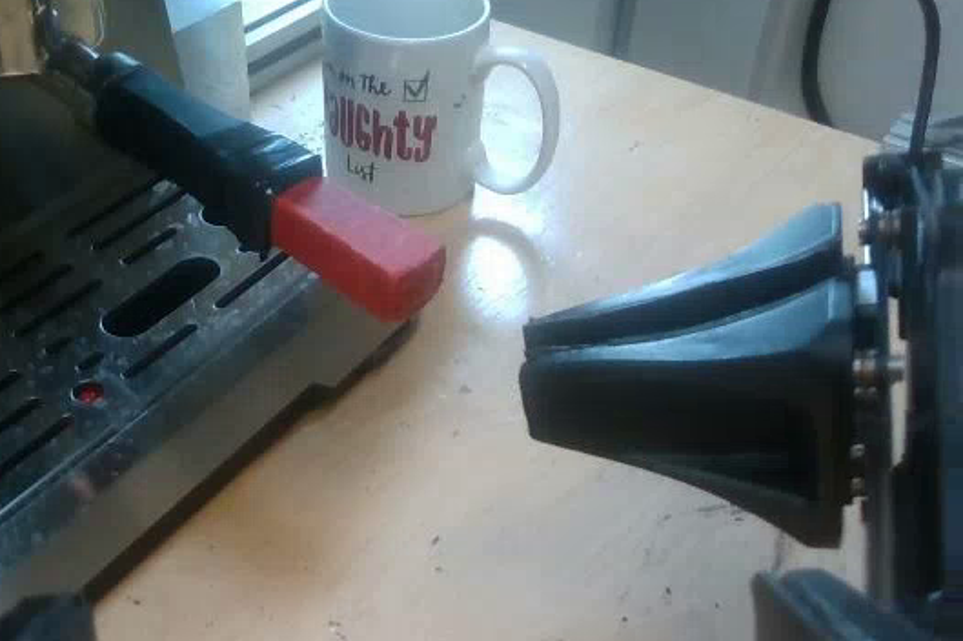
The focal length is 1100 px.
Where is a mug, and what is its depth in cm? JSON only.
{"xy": [408, 81], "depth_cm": 51.1}
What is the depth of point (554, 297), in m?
0.520
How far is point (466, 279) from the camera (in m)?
0.529
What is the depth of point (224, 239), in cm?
45.2
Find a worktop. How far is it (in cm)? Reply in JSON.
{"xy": [399, 565], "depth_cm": 40.1}
